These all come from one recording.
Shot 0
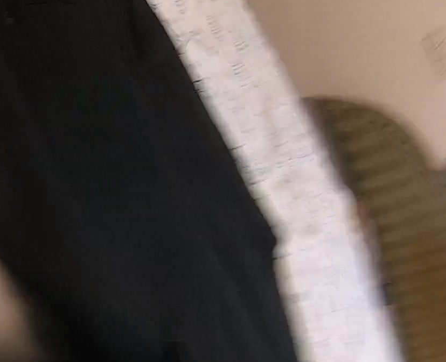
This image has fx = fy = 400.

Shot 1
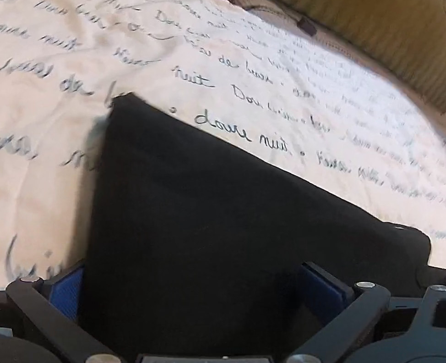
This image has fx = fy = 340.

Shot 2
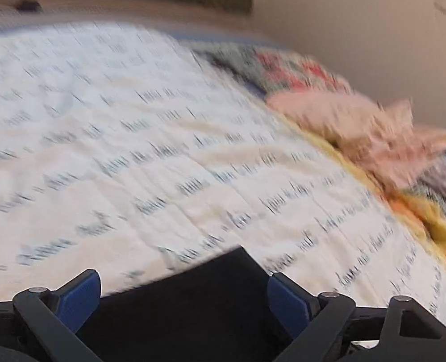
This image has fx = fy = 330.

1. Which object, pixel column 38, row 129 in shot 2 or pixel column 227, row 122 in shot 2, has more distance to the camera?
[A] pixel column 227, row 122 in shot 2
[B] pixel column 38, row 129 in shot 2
A
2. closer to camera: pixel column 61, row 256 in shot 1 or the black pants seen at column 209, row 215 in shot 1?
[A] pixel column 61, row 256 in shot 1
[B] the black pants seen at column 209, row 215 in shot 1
A
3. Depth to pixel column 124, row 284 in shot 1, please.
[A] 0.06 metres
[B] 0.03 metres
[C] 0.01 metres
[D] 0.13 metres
D
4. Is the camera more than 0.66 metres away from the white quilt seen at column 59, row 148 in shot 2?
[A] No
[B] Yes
A
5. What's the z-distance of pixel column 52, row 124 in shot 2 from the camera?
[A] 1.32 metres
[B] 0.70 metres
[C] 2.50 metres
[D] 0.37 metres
D
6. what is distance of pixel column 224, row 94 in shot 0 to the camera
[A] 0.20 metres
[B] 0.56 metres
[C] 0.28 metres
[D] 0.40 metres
D
